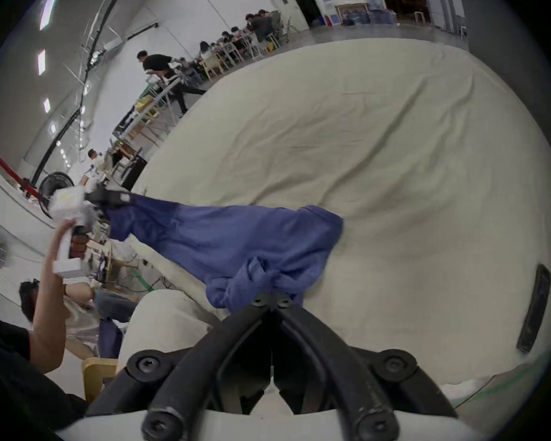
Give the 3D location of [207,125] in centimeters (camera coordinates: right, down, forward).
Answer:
(-29.8, -41.7, 67.6)

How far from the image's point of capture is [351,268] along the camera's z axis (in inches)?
8.88

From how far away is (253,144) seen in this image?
0.45 m

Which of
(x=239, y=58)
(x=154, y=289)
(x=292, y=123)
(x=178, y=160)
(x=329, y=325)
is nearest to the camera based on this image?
(x=329, y=325)

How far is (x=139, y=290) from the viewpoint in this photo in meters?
1.16

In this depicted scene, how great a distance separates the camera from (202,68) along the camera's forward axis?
149.78 inches

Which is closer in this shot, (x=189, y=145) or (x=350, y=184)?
(x=350, y=184)

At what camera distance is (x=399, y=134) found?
0.898ft

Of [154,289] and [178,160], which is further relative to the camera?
[154,289]

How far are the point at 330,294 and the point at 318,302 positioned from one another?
0.02 m

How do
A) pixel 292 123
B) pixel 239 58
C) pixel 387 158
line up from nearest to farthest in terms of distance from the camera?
pixel 387 158, pixel 292 123, pixel 239 58

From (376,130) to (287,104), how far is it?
0.30 metres

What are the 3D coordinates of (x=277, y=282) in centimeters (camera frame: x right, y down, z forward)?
(0.2, 6.8, 18.7)

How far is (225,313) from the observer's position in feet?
0.91

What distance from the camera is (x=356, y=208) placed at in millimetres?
258

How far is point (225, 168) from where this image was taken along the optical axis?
1.487 feet

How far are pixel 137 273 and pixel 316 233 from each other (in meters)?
1.72

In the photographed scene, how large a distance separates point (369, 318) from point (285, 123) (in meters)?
0.47

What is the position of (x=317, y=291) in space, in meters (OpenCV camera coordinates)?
(0.058, 0.100, 0.232)

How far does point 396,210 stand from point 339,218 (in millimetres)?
90

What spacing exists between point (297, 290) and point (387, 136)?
1.079 ft

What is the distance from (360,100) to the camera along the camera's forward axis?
360 millimetres

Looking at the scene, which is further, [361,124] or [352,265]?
[361,124]
